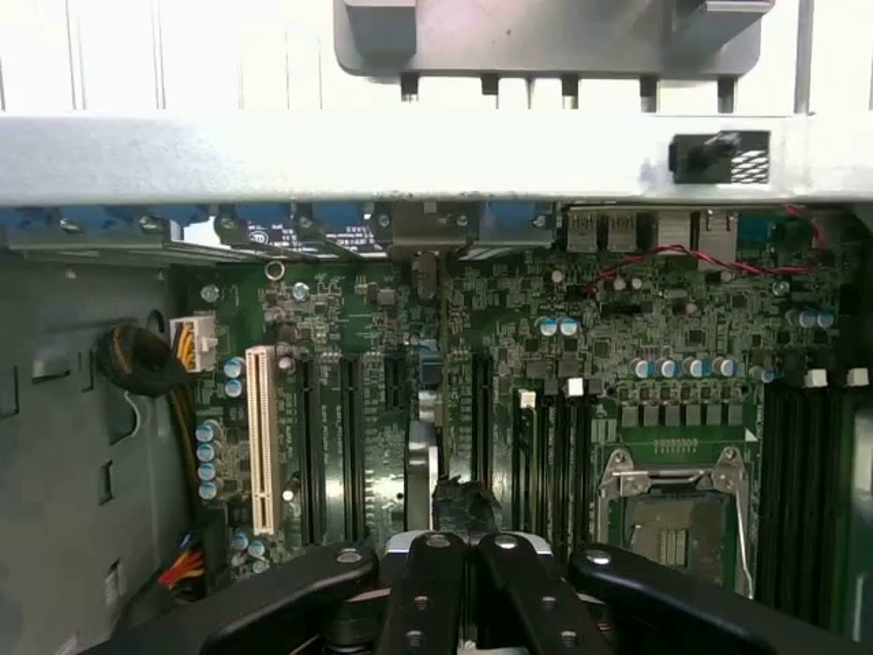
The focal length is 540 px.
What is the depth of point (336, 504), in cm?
25.8
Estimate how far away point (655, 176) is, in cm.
10.2
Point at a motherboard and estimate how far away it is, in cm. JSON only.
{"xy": [583, 378], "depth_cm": 24.3}
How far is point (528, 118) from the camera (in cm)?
9.9
